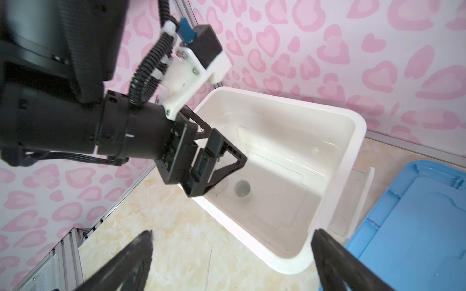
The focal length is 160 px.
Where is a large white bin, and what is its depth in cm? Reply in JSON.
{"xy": [298, 140], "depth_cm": 35.1}
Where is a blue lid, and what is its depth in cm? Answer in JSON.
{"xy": [408, 240], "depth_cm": 26.9}
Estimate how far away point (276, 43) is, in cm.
42.5
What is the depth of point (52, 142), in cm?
11.5
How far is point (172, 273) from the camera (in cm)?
37.1
